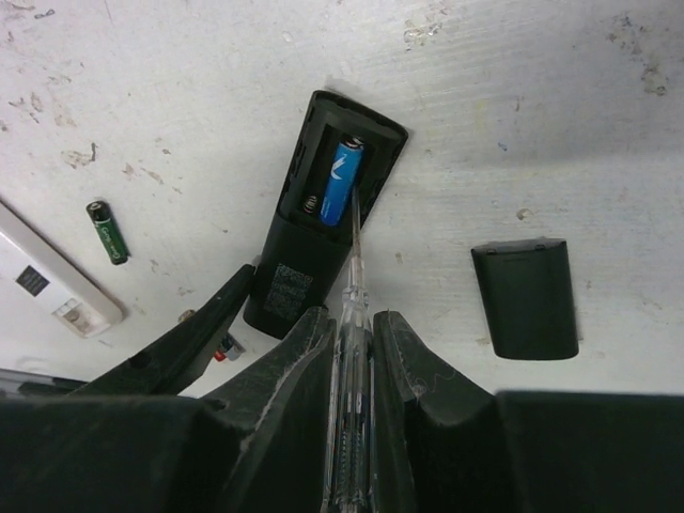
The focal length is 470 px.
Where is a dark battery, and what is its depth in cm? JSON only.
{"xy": [108, 232], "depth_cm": 27.7}
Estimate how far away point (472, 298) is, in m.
0.227
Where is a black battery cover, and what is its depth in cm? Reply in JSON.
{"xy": [525, 297], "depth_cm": 20.8}
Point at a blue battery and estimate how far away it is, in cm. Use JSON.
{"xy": [340, 182], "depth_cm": 19.0}
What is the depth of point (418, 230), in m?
0.212
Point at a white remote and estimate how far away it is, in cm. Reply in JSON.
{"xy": [28, 260], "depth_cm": 30.9}
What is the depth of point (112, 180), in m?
0.257
